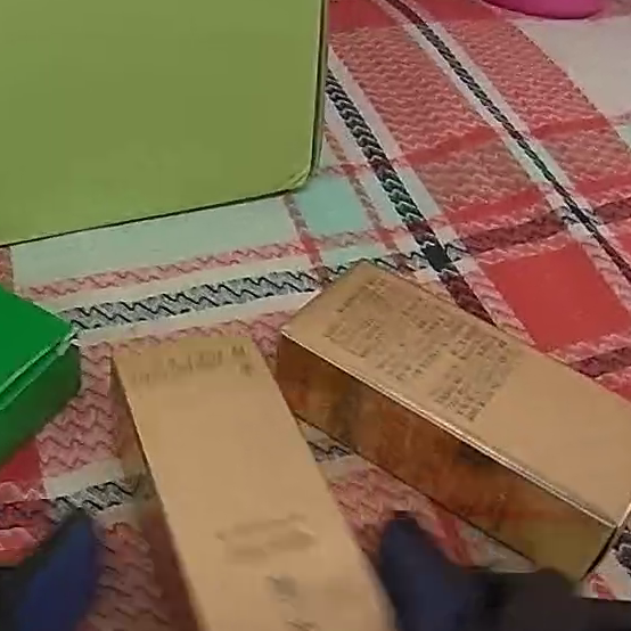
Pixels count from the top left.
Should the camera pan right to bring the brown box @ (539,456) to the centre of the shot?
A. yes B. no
A. yes
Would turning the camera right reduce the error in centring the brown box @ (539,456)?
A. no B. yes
B. yes
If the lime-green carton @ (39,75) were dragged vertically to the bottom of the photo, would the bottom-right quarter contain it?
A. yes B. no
B. no
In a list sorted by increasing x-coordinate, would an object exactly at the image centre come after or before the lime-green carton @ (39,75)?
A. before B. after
B. after
